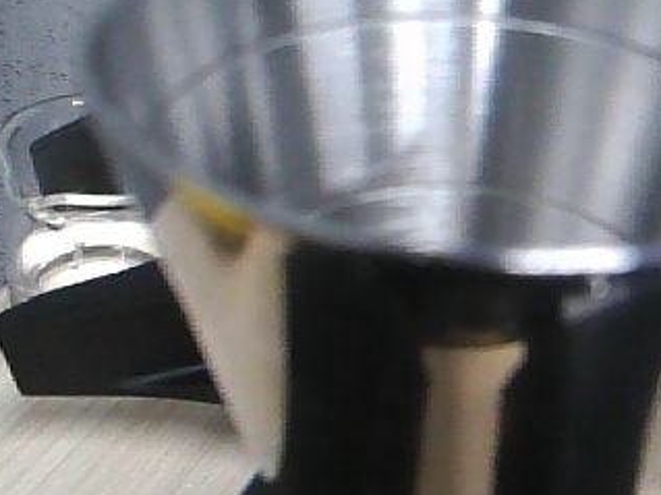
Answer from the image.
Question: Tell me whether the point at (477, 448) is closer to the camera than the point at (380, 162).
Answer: yes

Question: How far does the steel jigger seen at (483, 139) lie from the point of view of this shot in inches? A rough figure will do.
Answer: about 4 inches

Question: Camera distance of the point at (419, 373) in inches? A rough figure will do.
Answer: about 2 inches

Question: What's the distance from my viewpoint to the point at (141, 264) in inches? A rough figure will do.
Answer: about 9 inches

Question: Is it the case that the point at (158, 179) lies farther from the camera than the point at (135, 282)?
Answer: no

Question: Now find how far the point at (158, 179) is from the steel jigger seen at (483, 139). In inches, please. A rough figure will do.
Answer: about 2 inches

